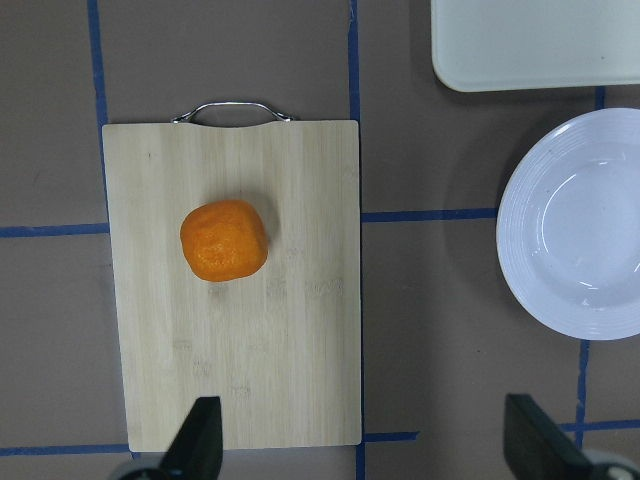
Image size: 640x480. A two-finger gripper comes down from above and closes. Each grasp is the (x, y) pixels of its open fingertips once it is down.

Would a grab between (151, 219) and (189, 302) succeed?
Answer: No

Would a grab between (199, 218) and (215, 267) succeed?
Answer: No

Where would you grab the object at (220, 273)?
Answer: [[178, 250], [274, 228]]

